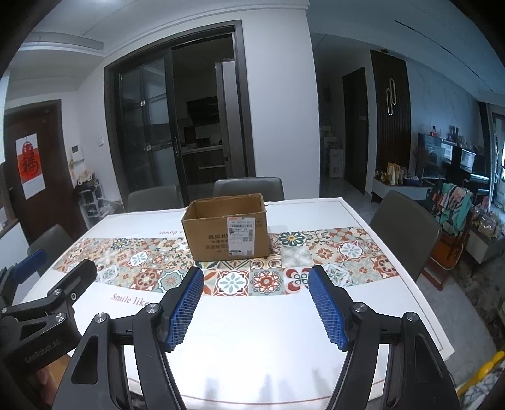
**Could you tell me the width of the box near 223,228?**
about 9 inches

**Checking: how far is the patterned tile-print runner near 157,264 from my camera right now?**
about 23 inches

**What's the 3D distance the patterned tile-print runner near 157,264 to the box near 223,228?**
about 11 inches

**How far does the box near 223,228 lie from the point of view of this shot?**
about 21 inches

